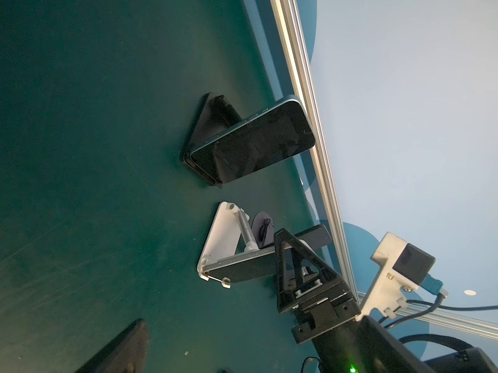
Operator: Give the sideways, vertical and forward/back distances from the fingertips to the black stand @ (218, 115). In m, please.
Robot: left by 0.048 m, then up by 0.059 m, then forward by 0.277 m
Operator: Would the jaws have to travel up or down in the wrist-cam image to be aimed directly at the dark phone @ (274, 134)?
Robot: up
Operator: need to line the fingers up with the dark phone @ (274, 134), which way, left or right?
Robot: right
